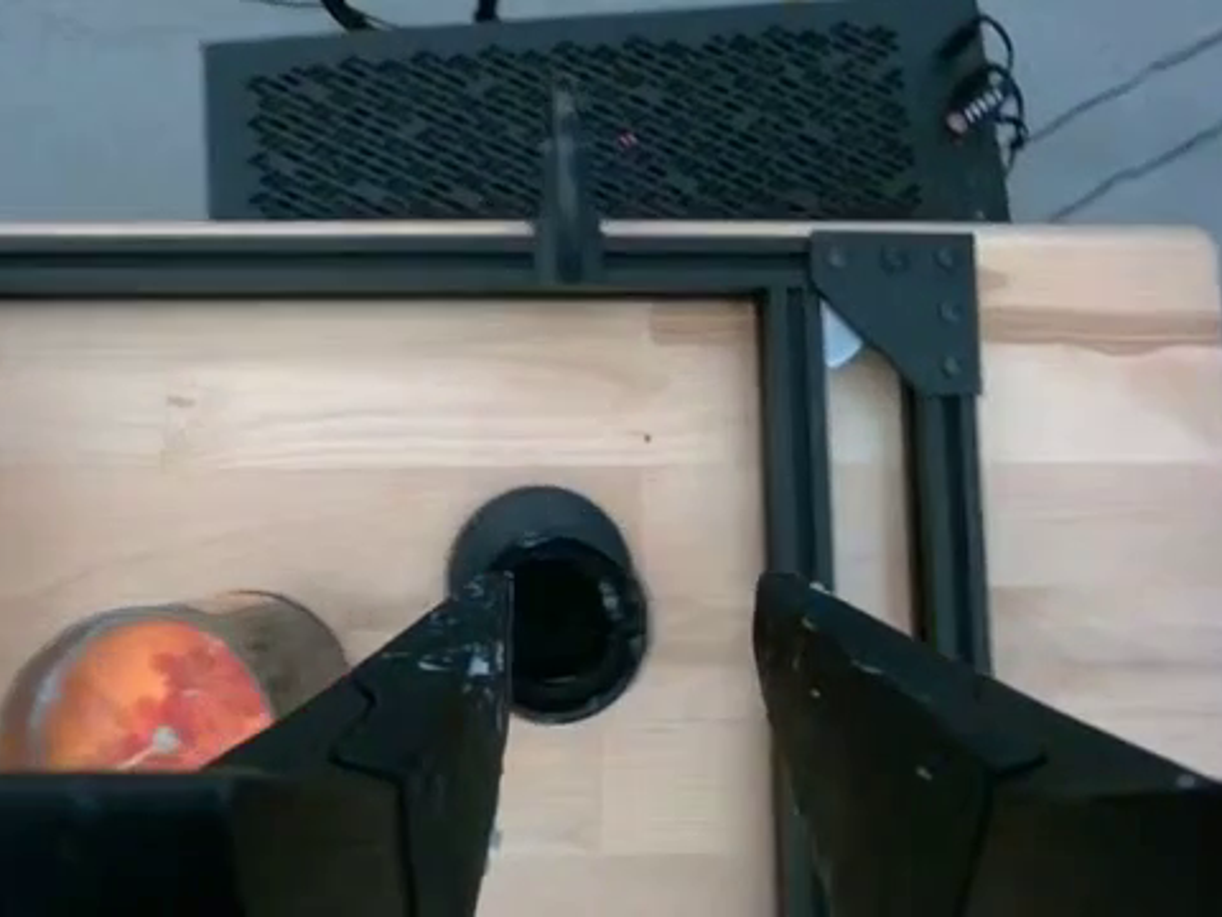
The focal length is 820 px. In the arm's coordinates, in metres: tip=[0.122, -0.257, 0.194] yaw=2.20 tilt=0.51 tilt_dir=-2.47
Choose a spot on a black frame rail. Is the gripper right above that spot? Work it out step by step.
Black frame rail: pixel (892, 278)
Where the gripper would land: (591, 593)
Error right in the image ≈ 0.111 m
Error up in the image ≈ 0.113 m
Image right, in the arm's axes = (cos(yaw), sin(yaw)) = (cos(2.20), sin(2.20)) = (-0.589, 0.808)
Image up, in the arm's axes = (-sin(yaw), cos(yaw)) = (-0.808, -0.589)
Move = error right × image right + error up × image up = 0.111 × (-0.589, 0.808) + 0.113 × (-0.808, -0.589) = (-0.157, 0.023) m
Goal = tip + move = (0.122, -0.257) + (-0.157, 0.023) = (-0.035, -0.234) m
Distance to move = √((-0.157)² + 0.023²) = 0.159 m
Lined up (within 0.02 m)? 0.159 ≥ 0.02, so no
